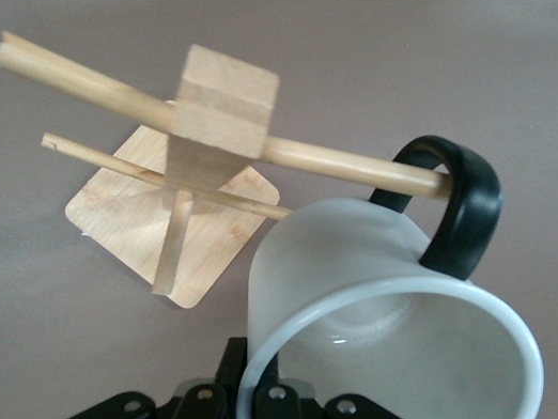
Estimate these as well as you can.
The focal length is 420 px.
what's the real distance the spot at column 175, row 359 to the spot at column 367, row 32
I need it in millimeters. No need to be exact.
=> It's about 439 mm.
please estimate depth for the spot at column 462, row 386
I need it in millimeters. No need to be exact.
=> It's 165 mm away.
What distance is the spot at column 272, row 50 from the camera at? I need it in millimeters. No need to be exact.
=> 476 mm.
